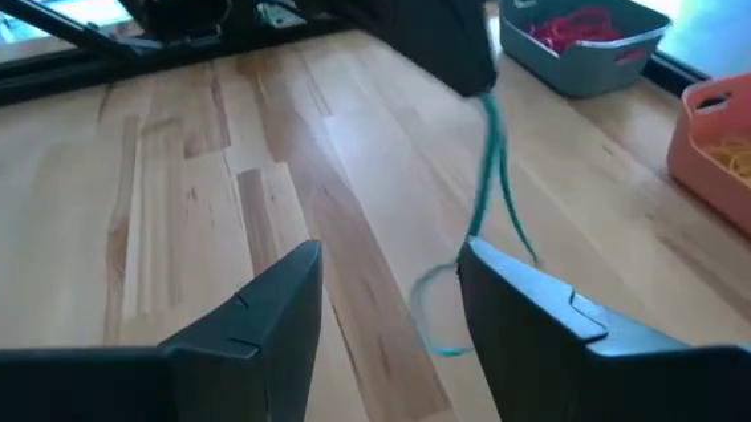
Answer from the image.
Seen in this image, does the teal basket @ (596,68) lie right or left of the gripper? right
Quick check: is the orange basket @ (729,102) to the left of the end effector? no
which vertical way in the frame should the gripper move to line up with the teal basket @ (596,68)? up
